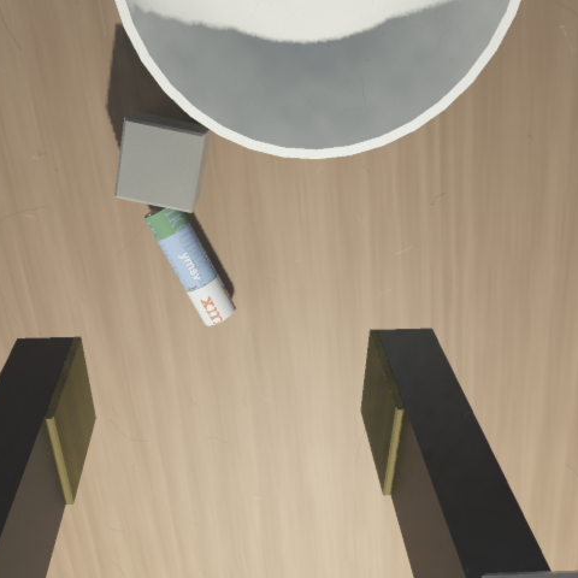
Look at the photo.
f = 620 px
<question>L/R offset to the battery near (190, 264) from the tips in cm?</question>
<answer>Close to 1.5 centimetres to the left.</answer>
<question>What's the left-right and up-down distance between where the gripper is pointing and the cube near (161, 161) in cm?</question>
<answer>Roughly 2.2 centimetres to the left and 1.5 centimetres up.</answer>
<question>As viewed from the wrist camera, by how much is the spot at pixel (228, 130) above or below the gripper's line in cm?</question>
<answer>Go 2.7 centimetres up.</answer>
